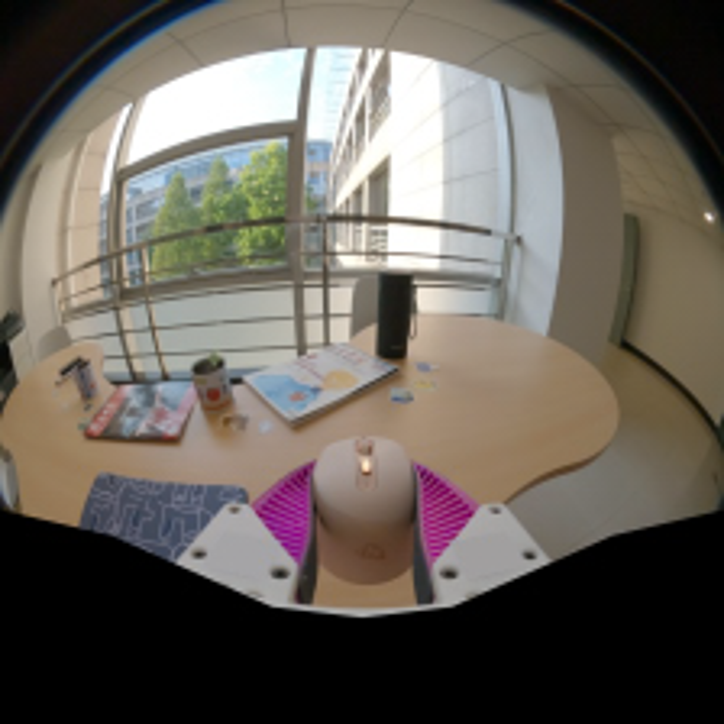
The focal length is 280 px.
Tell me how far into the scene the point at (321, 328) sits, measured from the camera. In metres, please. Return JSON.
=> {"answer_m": 1.92}
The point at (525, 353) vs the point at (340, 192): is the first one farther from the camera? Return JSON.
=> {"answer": false}
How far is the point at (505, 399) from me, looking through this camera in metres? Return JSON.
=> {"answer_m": 0.56}
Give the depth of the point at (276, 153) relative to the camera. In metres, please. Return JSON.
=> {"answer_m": 1.40}
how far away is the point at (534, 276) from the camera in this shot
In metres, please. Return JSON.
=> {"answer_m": 1.65}
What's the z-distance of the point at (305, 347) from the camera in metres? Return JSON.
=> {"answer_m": 1.96}
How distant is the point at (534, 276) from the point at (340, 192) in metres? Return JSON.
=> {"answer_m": 1.52}
